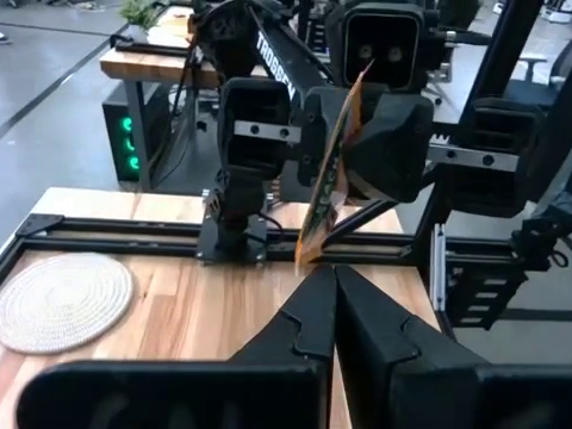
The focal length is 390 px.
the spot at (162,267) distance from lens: 704 millimeters
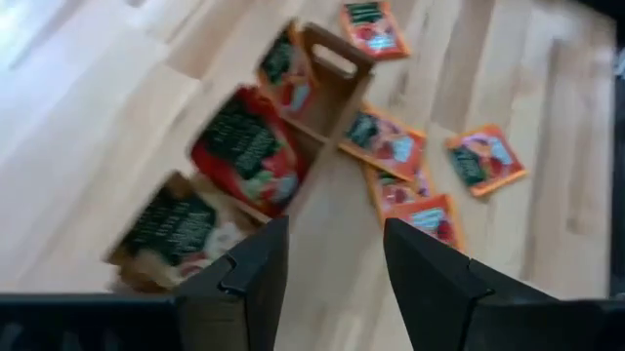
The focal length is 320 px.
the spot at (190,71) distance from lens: 299 millimeters
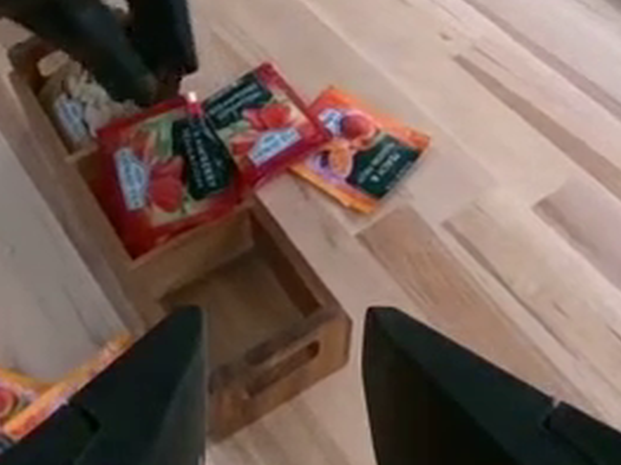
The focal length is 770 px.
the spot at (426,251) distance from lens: 430 millimeters
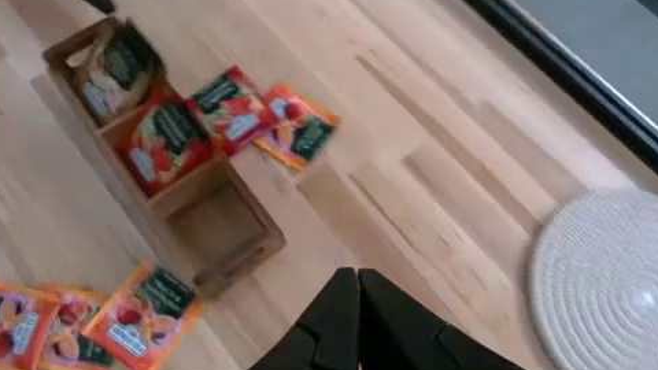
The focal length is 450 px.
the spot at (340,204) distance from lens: 402 millimeters
